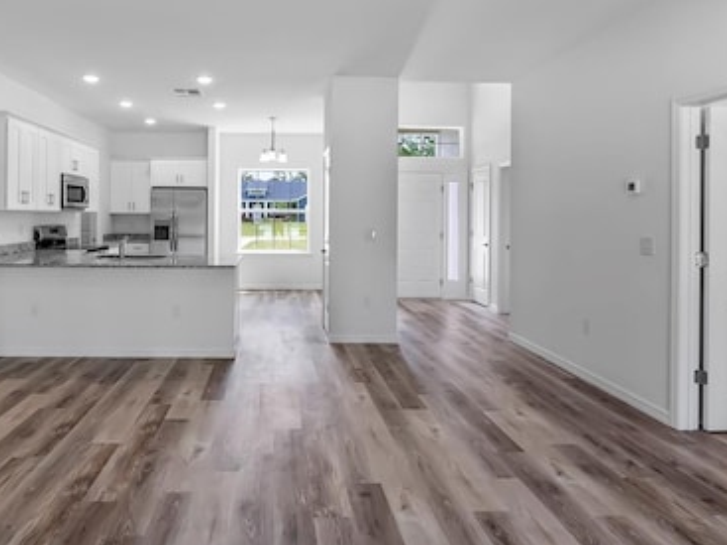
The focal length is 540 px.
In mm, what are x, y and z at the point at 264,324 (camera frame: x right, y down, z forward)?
(-1234, 618, 6515)

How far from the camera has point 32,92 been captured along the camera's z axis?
18.2 ft

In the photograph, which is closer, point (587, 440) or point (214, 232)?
point (587, 440)

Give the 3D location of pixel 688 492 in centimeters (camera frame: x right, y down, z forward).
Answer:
(150, 102, 285)

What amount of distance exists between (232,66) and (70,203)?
2896 mm

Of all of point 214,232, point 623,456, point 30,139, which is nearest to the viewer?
point 623,456

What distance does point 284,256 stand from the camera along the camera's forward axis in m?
9.47

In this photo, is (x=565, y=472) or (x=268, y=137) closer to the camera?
(x=565, y=472)

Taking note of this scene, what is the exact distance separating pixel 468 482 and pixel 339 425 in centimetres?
93

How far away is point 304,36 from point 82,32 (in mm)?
1701

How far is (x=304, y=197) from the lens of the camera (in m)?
9.46

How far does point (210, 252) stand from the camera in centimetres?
866

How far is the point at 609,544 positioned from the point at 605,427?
1.43 metres

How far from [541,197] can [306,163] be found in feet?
16.4

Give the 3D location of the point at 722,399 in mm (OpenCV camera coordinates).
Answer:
(2160, 762, 3711)

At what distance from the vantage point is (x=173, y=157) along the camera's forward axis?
8.54 m

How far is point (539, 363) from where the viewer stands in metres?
5.18

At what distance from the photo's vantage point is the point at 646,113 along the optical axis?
3.89 metres

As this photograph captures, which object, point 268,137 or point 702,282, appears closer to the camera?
point 702,282

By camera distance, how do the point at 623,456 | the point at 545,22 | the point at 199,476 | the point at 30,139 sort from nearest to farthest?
the point at 199,476
the point at 623,456
the point at 545,22
the point at 30,139

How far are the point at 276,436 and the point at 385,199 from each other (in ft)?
10.1

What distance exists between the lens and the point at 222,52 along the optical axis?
14.3ft

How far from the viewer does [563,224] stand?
16.2ft
